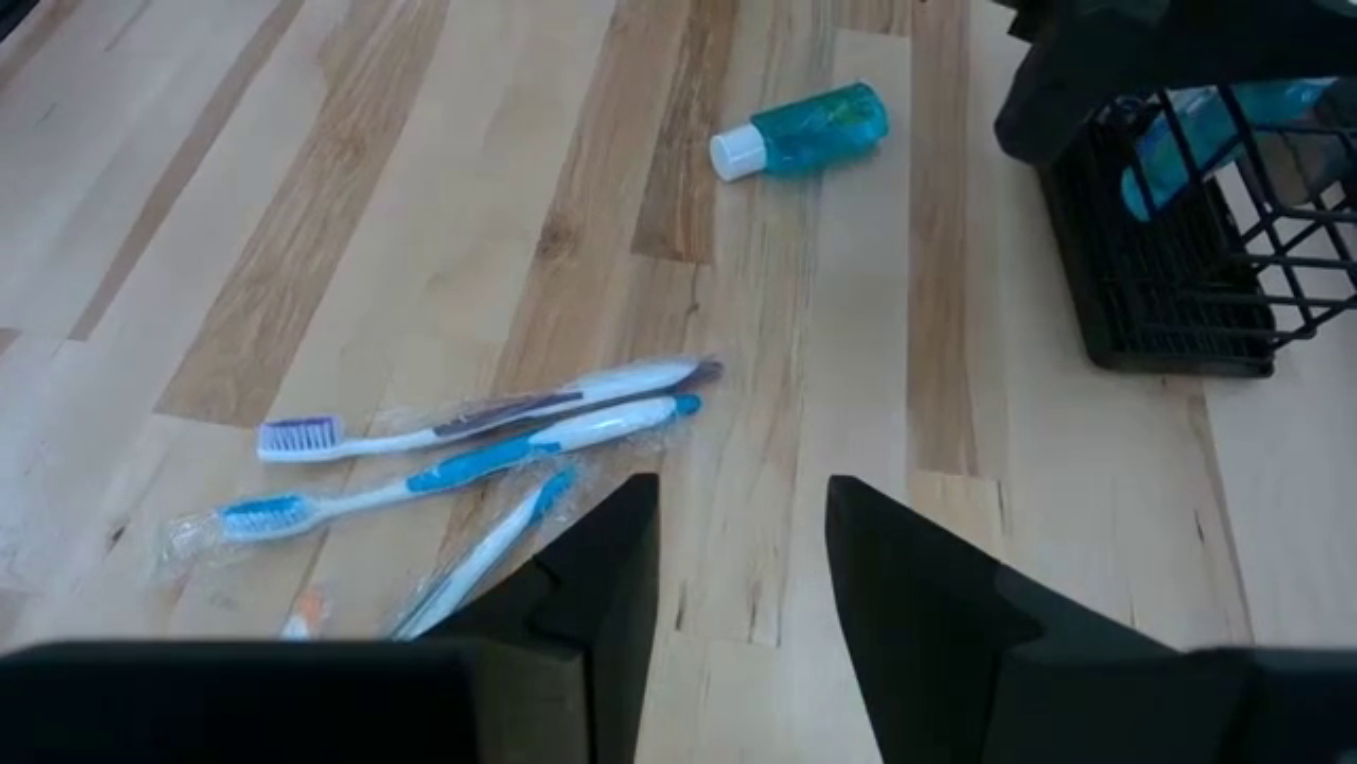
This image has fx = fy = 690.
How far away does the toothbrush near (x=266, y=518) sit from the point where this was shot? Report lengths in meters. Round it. Approximately 0.25m.
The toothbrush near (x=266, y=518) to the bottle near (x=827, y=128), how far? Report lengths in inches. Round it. My estimate is 12in.
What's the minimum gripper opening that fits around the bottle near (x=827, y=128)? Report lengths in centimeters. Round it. Approximately 3cm.
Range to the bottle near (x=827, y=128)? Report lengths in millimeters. 341mm.
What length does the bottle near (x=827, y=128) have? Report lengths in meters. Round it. Maybe 0.09m.
